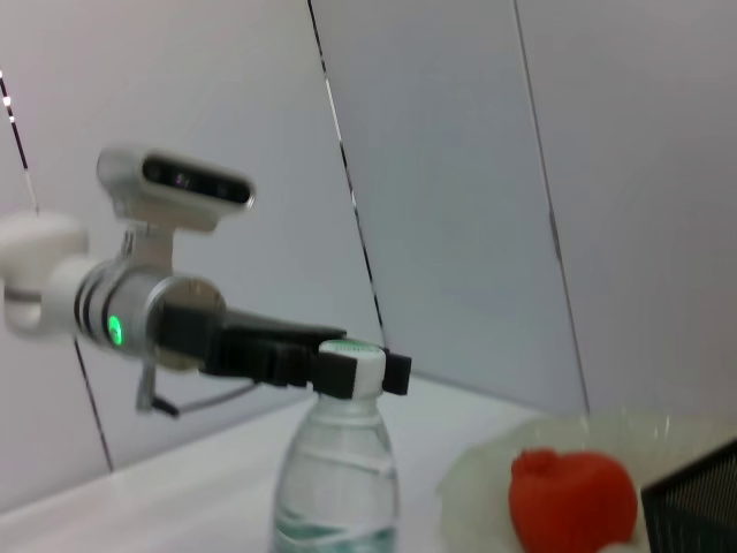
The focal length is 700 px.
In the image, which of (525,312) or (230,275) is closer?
(525,312)

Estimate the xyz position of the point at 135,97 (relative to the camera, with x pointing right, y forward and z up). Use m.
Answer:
(-0.301, 0.879, 0.226)

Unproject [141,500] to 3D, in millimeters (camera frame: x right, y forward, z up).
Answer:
(-254, 761, -241)

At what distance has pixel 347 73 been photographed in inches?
37.06

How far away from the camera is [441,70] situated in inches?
29.93

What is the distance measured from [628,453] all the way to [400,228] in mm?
460

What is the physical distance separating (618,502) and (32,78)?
30.40 inches

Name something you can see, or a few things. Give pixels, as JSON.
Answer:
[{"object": "bottle", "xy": [337, 484]}]

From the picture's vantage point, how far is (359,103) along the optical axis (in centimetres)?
93.2

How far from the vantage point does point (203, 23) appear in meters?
0.912

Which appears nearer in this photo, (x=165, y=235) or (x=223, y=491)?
(x=165, y=235)

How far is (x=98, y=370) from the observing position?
0.879m

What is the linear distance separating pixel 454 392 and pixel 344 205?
31.6cm

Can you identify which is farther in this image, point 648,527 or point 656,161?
point 656,161

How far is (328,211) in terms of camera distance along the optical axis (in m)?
0.998

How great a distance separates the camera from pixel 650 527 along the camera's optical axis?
0.331 meters

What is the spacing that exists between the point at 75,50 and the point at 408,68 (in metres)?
0.401

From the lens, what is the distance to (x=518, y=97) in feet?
2.185
